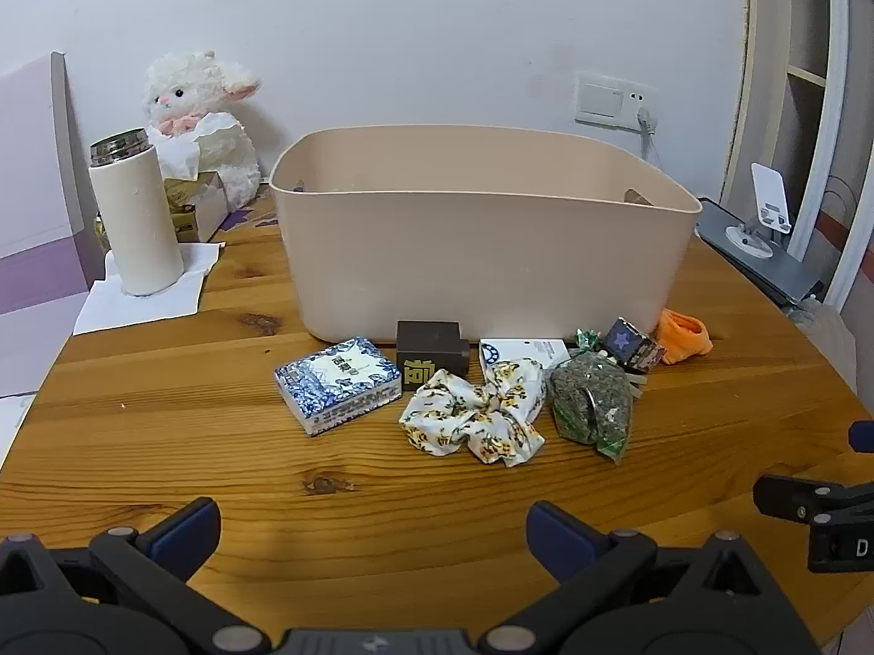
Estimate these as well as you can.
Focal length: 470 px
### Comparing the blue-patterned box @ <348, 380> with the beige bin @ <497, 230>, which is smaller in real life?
The blue-patterned box

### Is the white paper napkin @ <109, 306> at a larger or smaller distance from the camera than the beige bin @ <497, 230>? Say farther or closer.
Farther

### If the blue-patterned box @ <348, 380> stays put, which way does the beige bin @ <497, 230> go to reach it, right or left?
Left

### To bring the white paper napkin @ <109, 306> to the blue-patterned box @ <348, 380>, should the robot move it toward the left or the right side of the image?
Right

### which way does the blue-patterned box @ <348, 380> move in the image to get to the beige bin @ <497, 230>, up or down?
Up

